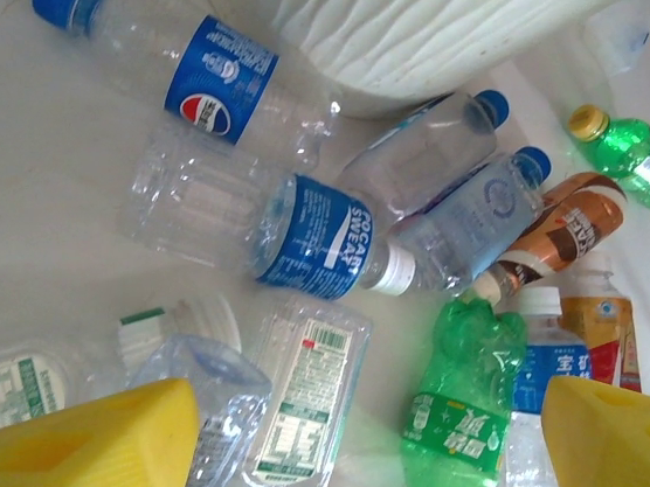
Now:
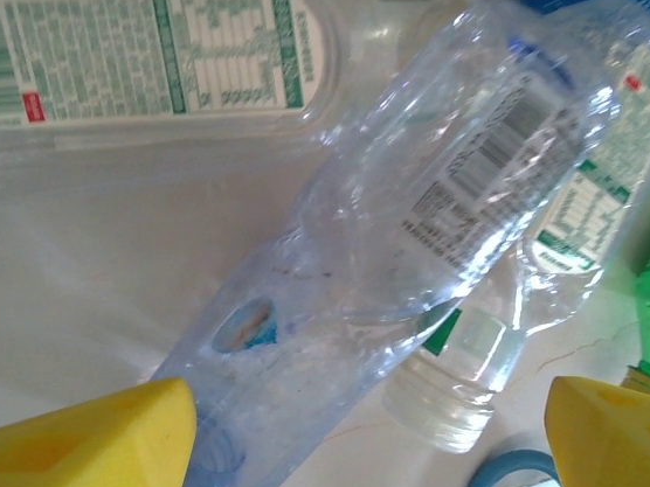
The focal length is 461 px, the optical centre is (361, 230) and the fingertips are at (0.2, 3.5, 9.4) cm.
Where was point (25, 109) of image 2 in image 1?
out of view
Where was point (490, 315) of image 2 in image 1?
out of view
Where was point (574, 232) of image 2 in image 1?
[288, 455]
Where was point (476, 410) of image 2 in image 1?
out of view
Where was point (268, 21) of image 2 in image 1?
[17, 385]
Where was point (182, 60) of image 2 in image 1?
out of view
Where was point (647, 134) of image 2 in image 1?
[329, 372]
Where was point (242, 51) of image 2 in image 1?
out of view
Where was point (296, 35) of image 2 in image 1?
[41, 387]
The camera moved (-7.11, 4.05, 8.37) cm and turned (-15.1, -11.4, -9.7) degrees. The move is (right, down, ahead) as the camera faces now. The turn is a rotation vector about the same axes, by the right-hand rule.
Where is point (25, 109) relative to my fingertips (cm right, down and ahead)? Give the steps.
In image 1: out of view, so can't triangulate
Depth ≈ 9.9 cm
Right of the camera = (x − centre x) × depth ÷ focal length = (25 − 361) × 9.9 ÷ 461 = -7.2 cm
Down from the camera = (y − centre y) × depth ÷ focal length = (109 − 230) × 9.9 ÷ 461 = -2.6 cm
From the fingertips = (right, down, depth) − fingertips = (-7.2, -2.6, 9.9) − (0.2, 3.5, 9.4) = (-7.4, -6.1, 0.5) cm
Between the fingers? no
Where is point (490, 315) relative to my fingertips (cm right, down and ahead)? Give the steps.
In image 1: out of view, so can't triangulate
Depth ≈ 16.0 cm
Right of the camera = (x − centre x) × depth ÷ focal length = (490 − 361) × 16.0 ÷ 461 = 4.5 cm
Down from the camera = (y − centre y) × depth ÷ focal length = (315 − 230) × 16.0 ÷ 461 = 3.0 cm
From the fingertips = (right, down, depth) − fingertips = (4.5, 3.0, 16.0) − (0.2, 3.5, 9.4) = (4.3, -0.5, 6.6) cm
Between the fingers? no
